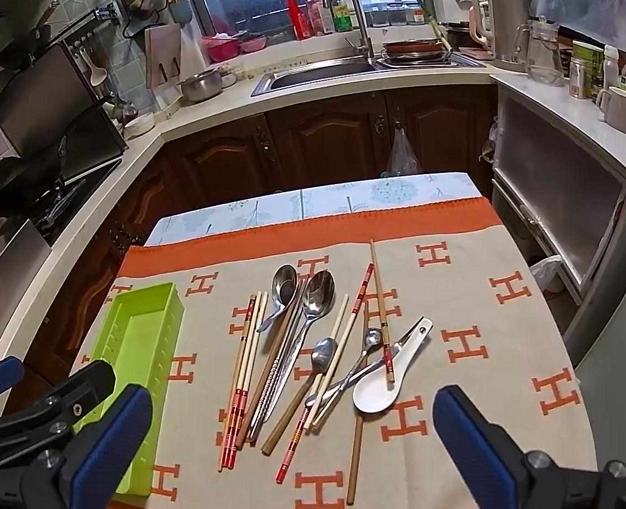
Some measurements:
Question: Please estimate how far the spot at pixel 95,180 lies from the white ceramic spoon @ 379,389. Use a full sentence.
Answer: From the spot at pixel 95,180 to the white ceramic spoon @ 379,389 it is 0.901 m.

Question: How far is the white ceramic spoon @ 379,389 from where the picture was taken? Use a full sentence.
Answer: The white ceramic spoon @ 379,389 is at a depth of 0.316 m.

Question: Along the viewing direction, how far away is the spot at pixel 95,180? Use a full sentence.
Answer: From where the picture was taken, the spot at pixel 95,180 is about 0.790 m away.

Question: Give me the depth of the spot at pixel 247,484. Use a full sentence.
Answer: Along the camera's viewing axis, the spot at pixel 247,484 is 0.266 m out.

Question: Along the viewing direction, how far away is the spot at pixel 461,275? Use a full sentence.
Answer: Judging by eye, the spot at pixel 461,275 is 0.416 m from the camera.

